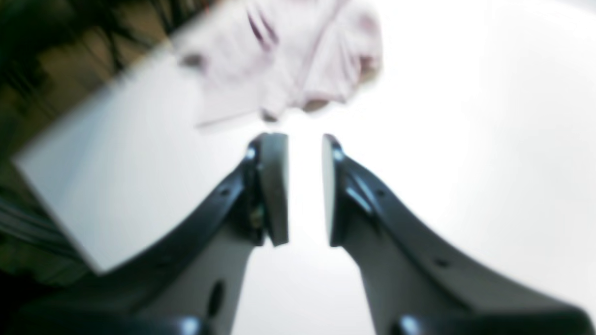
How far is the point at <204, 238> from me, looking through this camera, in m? 0.066 metres
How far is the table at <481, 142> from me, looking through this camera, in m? 0.283 metres
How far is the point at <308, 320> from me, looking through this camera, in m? 0.223 metres
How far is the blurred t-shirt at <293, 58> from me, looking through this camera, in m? 0.353 metres
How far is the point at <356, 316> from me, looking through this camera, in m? 0.219 metres
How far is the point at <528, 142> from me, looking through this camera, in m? 0.274 metres
